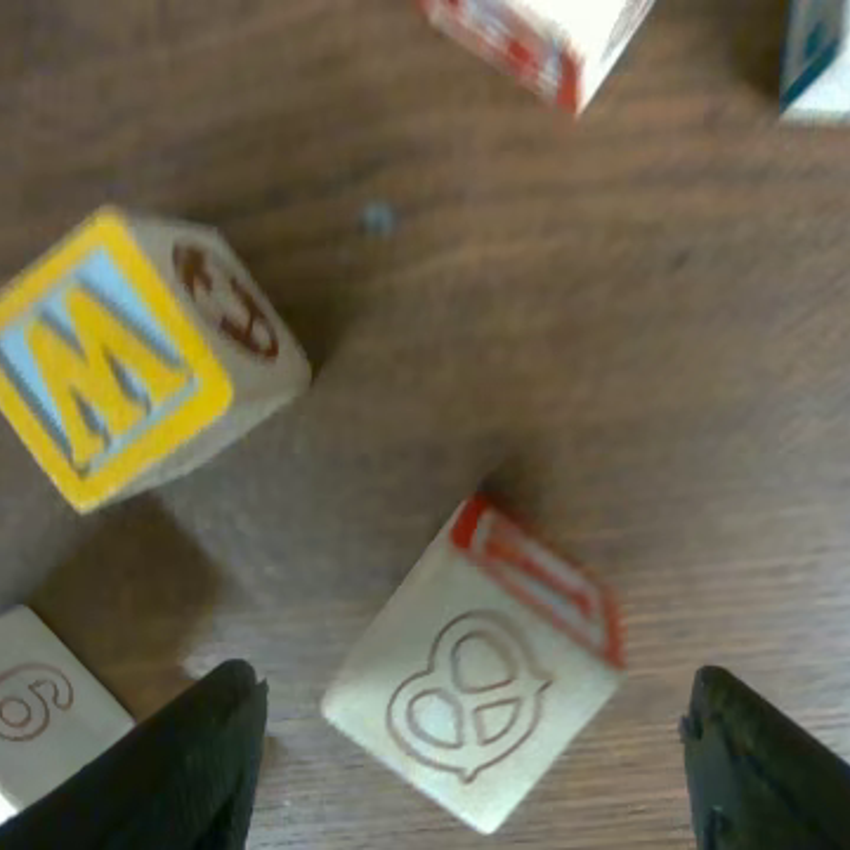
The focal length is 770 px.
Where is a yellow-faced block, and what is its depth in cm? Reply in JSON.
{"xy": [133, 352], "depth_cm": 10.1}
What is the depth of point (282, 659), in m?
0.138
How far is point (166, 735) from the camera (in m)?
0.073
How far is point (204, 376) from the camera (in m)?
0.100
